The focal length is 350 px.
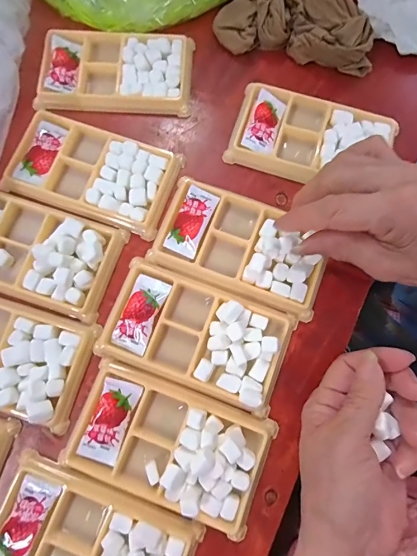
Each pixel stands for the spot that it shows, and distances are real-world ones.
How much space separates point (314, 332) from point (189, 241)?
12.1cm

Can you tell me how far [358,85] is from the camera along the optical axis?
0.323 m

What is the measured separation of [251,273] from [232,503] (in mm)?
160

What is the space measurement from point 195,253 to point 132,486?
17.3 cm

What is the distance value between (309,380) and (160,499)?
13.5cm

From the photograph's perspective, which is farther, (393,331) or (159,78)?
(393,331)

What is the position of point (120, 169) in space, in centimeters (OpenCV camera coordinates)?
(-7.3, -9.0, 29.2)

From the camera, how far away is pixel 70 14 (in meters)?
0.326

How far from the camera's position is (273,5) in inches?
12.02

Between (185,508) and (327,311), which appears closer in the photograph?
(185,508)

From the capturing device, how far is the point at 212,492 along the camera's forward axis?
23.7 cm

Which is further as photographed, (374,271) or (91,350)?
(91,350)

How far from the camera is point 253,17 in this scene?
12.38 inches

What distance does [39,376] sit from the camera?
0.825 ft

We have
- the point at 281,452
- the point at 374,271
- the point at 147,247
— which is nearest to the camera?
the point at 374,271

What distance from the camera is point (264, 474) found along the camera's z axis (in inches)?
9.88

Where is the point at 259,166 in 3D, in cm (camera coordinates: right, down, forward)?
(4.3, -9.5, 30.0)

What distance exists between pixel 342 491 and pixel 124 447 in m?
0.141

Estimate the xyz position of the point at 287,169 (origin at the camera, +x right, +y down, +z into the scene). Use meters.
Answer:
(0.067, -0.092, 0.295)

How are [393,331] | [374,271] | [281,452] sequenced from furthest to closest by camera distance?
[393,331] → [281,452] → [374,271]

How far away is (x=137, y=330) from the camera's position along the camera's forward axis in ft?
0.864

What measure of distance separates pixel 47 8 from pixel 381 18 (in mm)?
315

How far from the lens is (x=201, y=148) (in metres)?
0.308
